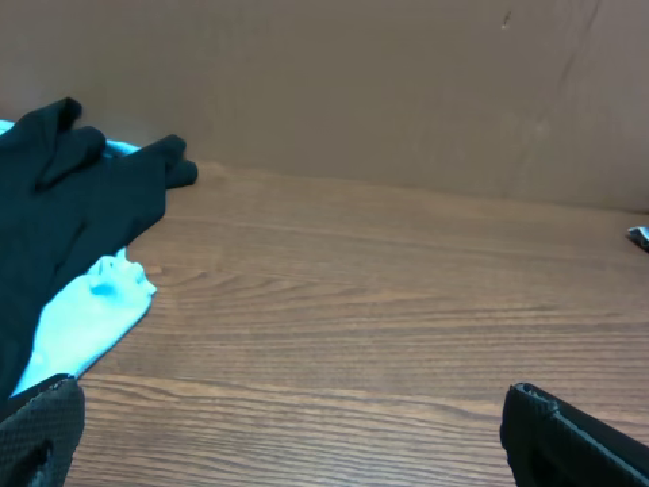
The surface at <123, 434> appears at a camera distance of 245 millimeters.
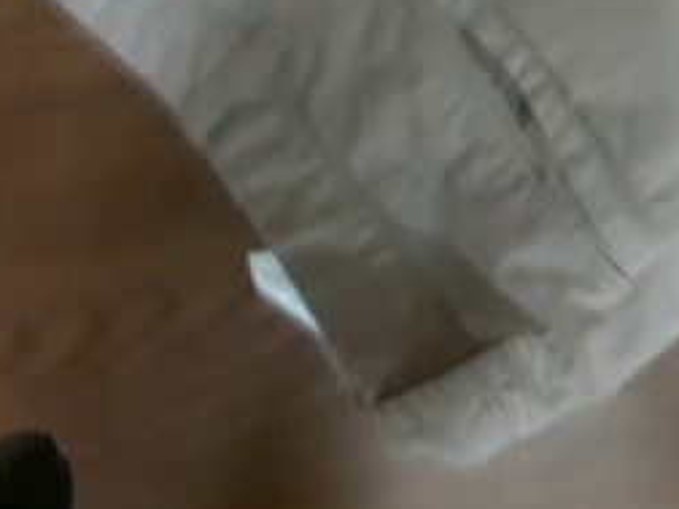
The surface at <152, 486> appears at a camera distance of 410 millimeters.
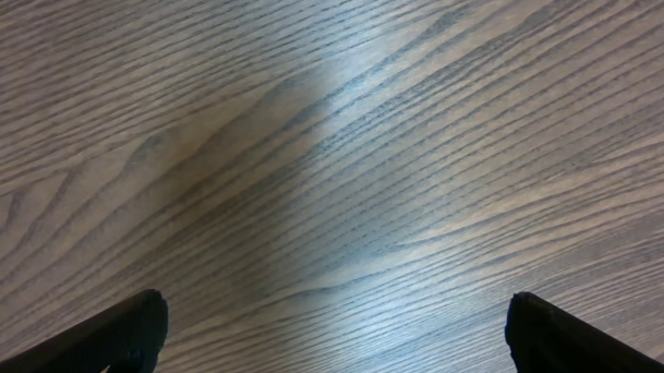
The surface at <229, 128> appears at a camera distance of 203 millimeters.
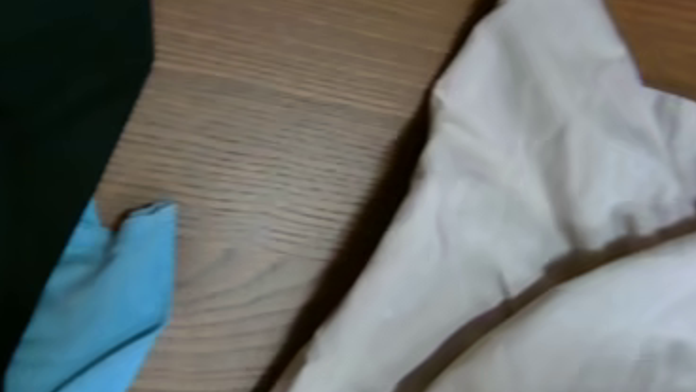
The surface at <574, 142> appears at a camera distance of 390 millimeters.
